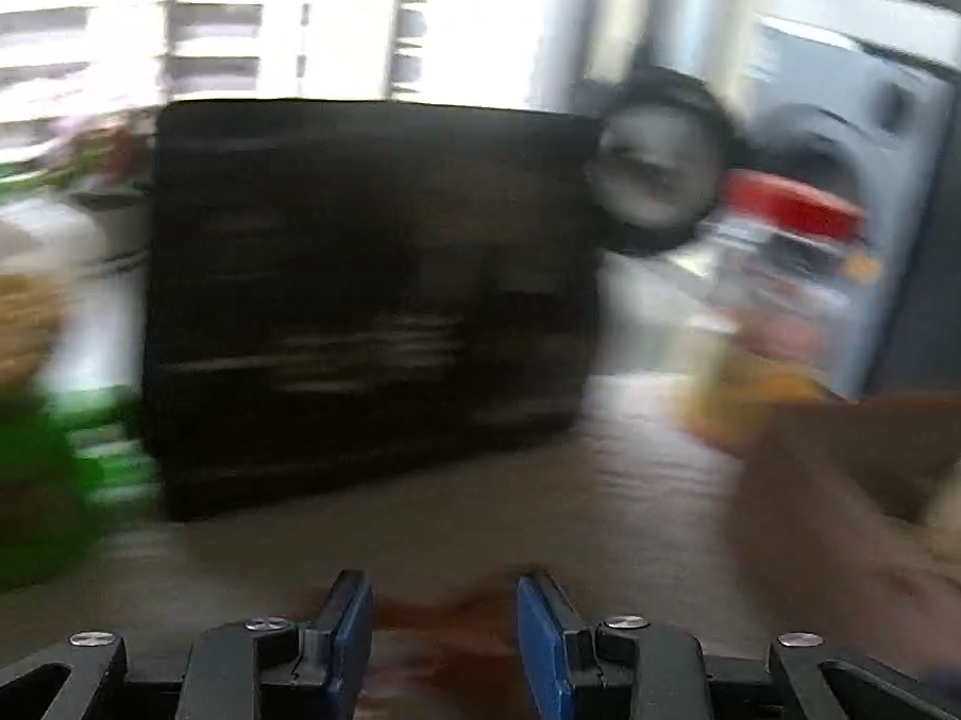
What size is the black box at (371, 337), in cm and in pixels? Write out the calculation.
Real size ≈ 15.9 cm
Opposite edges: (371, 102), (371, 476)
Apparent size = 476 - 102 = 374 px
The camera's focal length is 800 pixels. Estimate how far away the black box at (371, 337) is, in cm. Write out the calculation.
Depth = focal length × real size / apparent size = 800 × 15.9 / 374 = 34.0 cm
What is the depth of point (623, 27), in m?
2.377
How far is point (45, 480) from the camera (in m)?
0.270
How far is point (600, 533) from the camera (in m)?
0.347
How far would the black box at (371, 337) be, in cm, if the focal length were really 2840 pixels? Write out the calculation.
Depth = focal length × real size / apparent size = 2840 × 15.9 / 374 = 120.7 cm
